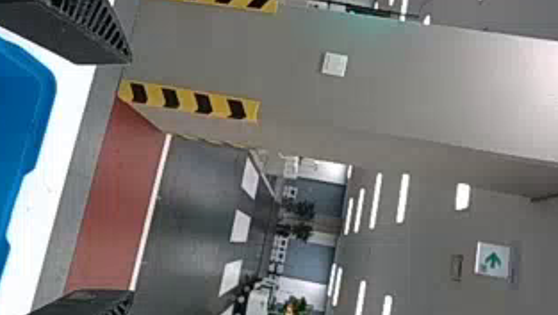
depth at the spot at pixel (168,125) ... 2.69m
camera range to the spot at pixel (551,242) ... 2.42m
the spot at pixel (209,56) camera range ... 2.18m
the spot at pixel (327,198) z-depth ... 13.38m
